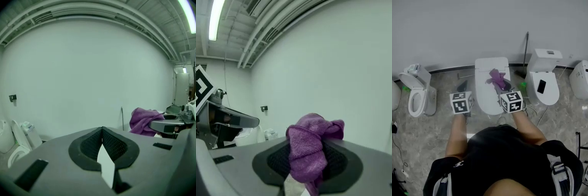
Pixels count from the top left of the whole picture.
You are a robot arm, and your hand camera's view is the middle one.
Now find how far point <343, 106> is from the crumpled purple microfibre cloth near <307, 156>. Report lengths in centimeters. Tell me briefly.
Roughly 83.1 centimetres in a straight line.

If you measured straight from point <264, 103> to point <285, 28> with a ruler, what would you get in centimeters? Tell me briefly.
approx 175.3 centimetres

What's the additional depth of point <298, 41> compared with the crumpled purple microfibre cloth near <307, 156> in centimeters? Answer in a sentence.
It's 106.8 centimetres deeper.

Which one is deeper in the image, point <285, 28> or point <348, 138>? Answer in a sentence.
Point <285, 28> is more distant.

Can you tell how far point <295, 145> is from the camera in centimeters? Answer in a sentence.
It's roughly 7.9 centimetres from the lens.

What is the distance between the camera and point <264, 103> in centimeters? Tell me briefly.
Roughly 198.7 centimetres.

